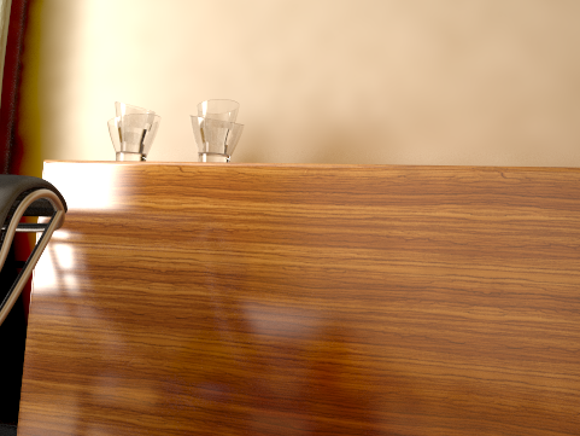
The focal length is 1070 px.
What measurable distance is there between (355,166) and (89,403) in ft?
3.12

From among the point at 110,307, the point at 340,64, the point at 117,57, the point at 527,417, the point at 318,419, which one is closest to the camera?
the point at 527,417

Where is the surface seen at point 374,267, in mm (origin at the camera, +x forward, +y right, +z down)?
(2601, 199, 115)

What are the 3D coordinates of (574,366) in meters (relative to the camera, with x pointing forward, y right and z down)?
(2.42, 0.61, 0.31)

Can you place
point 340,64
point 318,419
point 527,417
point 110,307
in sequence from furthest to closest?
point 340,64, point 110,307, point 318,419, point 527,417

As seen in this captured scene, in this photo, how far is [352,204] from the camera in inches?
104

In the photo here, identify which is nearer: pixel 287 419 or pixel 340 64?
pixel 287 419

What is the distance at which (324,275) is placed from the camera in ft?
8.68

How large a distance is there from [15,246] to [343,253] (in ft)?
4.49

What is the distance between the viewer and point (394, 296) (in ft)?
8.46

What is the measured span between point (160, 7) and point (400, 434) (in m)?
1.59

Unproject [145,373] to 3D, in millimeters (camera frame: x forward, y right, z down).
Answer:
(2801, -377, 401)

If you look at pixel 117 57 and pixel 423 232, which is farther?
pixel 117 57

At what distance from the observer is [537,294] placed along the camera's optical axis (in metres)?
2.46

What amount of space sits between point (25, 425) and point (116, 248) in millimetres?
544

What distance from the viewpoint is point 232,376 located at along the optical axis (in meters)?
2.71

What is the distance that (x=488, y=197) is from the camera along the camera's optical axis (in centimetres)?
252

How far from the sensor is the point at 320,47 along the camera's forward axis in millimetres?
3181

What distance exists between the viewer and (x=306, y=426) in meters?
2.63

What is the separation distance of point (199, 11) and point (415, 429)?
4.93 ft

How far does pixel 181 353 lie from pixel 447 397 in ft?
2.25

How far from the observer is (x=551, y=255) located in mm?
2455

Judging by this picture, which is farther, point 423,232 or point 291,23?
point 291,23
